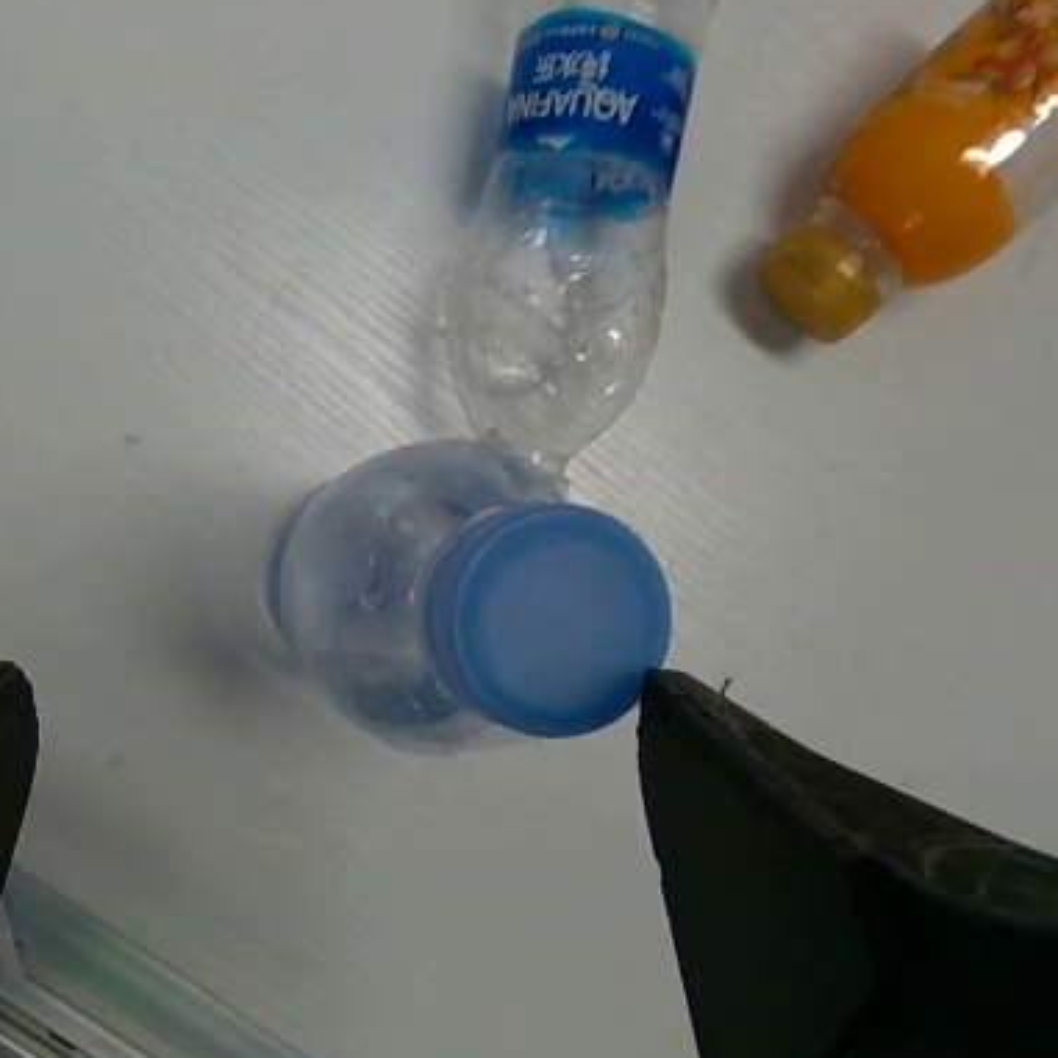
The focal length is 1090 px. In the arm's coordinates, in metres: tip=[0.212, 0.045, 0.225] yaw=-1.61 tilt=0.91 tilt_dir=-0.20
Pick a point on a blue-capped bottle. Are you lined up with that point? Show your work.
Blue-capped bottle: pixel (562, 276)
Where the gripper would land if lowered vertically: (233, 631)
Gap right in the image: about 0.094 m
Gap up in the image: about 0.107 m
Image right, in the arm's axes = (cos(yaw), sin(yaw)) = (cos(-1.61), sin(-1.61)) = (-0.039, -0.999)
Image up, in the arm's axes = (-sin(yaw), cos(yaw)) = (0.999, -0.039)
Move = gap right * image right + gap up * image up = 0.094 * (-0.039, -0.999) + 0.107 * (0.999, -0.039) = (0.103, -0.098) m
New position = tip + move = (0.212, 0.045) + (0.103, -0.098) = (0.315, -0.053) m
Length of the move = sqrt(0.103^2 + (-0.098)^2) = 0.142 m
Lined up (within 0.02 m)? 0.142 >= 0.02, so no
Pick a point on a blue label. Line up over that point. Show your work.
Blue label: pixel (598, 81)
Where the gripper would land if lowered vertically: (233, 631)
Gap right in the image: about 0.101 m
Gap up in the image: about 0.160 m
Image right, in the arm's axes = (cos(yaw), sin(yaw)) = (cos(-1.61), sin(-1.61)) = (-0.039, -0.999)
Image up, in the arm's axes = (-sin(yaw), cos(yaw)) = (0.999, -0.039)
Move = gap right * image right + gap up * image up = 0.101 * (-0.039, -0.999) + 0.160 * (0.999, -0.039) = (0.156, -0.107) m
New position = tip + move = (0.212, 0.045) + (0.156, -0.107) = (0.368, -0.062) m
Length of the move = sqrt(0.156^2 + (-0.107)^2) = 0.189 m
Lined up already (within 0.02 m)? 0.189 >= 0.02, so no
